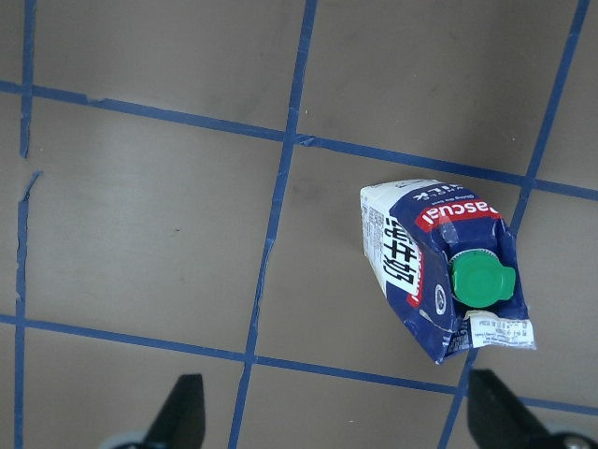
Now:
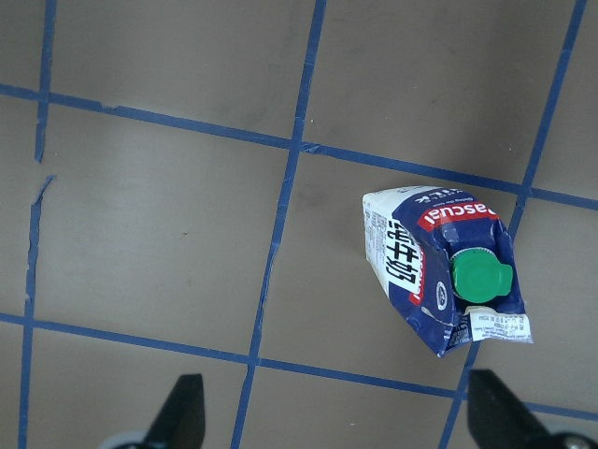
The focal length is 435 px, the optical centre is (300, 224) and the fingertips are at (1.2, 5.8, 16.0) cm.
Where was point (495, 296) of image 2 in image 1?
[497, 300]
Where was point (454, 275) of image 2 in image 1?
[453, 278]
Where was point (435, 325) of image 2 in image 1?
[434, 331]
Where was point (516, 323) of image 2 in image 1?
[518, 328]
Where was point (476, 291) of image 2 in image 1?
[476, 295]
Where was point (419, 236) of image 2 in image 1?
[416, 236]
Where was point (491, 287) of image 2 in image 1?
[492, 291]
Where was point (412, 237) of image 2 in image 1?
[410, 236]
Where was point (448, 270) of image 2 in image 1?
[446, 273]
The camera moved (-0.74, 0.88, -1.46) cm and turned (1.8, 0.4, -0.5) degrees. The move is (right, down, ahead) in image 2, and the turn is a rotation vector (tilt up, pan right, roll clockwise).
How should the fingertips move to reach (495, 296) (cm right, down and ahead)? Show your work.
In image 1: (497, 300)
Lens distortion: small
With the camera's turn undone = (497, 300) rotated by (-1.8, -0.4, 0.5) degrees = (494, 316)
Parallax in y = 316 - 296 = 20 px
Pixels from centre = 316 - 224 = 92 px
Depth = (focal length × move down - pixels from centre × move ahead) / parallax = (435 × 0.88 - 92 × (-1.46)) / 20 = (382.8 - (-134.32)) / 20 = 517.12 / 20 = 25.9 cm
Right of the camera = (x - centre x) × depth / focal length = (495 - 300) × 25.9 / 435 = 11.6 cm
Down from the camera = (y - centre y) × depth / focal length = (296 - 224) × 25.9 / 435 = 4.3 cm
Offset = (right, down, depth) - fingertips = (11.6, 4.3, 25.9) - (1.2, 5.8, 16.0) = (10.4, -1.5, 9.9) cm
Is that point where the fingertips would close? no
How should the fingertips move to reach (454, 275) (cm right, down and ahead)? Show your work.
In image 1: (453, 278)
Lens distortion: small
With the camera's turn undone = (453, 278) rotated by (-1.8, -0.4, 0.5) degrees = (450, 293)
Parallax in y = 293 - 275 = 18 px
Pixels from centre = 293 - 224 = 69 px
Depth = (focal length × move down - pixels from centre × move ahead) / parallax = (435 × 0.88 - 69 × (-1.46)) / 18 = (382.8 - (-100.74)) / 18 = 483.54 / 18 = 26.9 cm
Right of the camera = (x - centre x) × depth / focal length = (454 - 300) × 26.9 / 435 = 9.5 cm
Down from the camera = (y - centre y) × depth / focal length = (275 - 224) × 26.9 / 435 = 3.2 cm
Offset = (right, down, depth) - fingertips = (9.5, 3.2, 26.9) - (1.2, 5.8, 16.0) = (8.3, -2.6, 10.9) cm
Is that point where the fingertips would close? no
